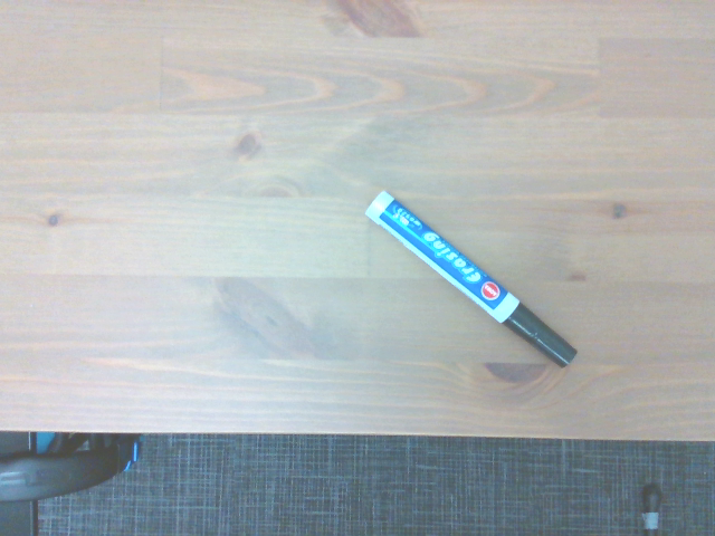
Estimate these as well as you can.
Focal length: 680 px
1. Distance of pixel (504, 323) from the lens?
Around 0.359 m.
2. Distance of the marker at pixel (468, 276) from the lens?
Around 0.357 m.
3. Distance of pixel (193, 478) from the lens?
Around 1.051 m.
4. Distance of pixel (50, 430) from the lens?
Around 0.372 m.
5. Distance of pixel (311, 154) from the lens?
Around 0.379 m.
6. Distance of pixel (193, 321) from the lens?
Around 0.375 m.
